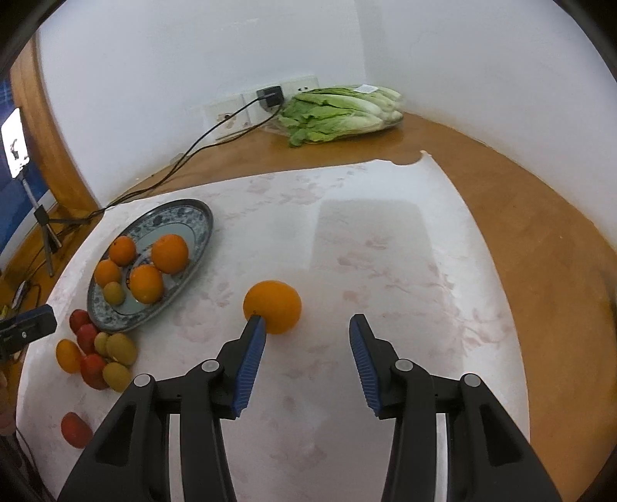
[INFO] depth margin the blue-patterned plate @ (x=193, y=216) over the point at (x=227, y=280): 0.06m
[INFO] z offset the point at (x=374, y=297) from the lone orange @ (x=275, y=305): 0.02m
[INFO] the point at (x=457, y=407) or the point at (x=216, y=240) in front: The point at (x=457, y=407)
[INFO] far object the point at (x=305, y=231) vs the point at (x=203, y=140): The point at (x=203, y=140)
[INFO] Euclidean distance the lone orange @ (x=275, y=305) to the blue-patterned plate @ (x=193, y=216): 0.17m
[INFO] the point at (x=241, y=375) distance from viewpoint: 0.08m
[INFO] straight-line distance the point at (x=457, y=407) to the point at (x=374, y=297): 0.10m
